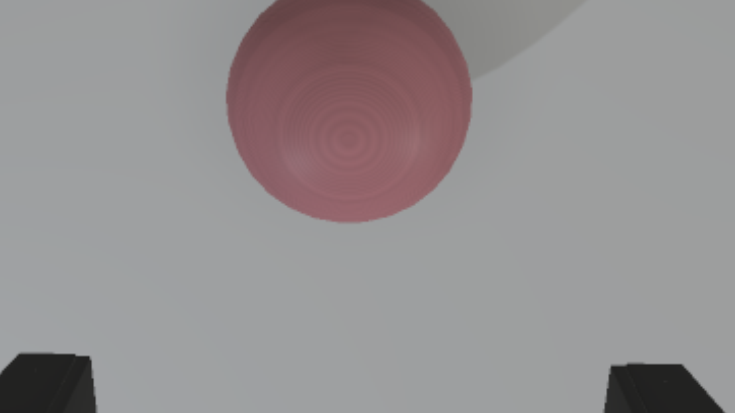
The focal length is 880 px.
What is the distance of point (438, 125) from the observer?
236 mm

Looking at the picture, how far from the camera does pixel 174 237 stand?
31.8cm

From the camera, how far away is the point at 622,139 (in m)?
0.306

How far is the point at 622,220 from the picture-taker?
0.318m

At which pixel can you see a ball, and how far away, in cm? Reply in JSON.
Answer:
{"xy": [349, 98], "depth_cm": 22.5}

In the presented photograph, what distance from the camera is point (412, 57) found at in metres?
0.230

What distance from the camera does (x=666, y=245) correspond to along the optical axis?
1.056 ft

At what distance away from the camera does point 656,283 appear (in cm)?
32.8

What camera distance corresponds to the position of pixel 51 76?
0.294 m
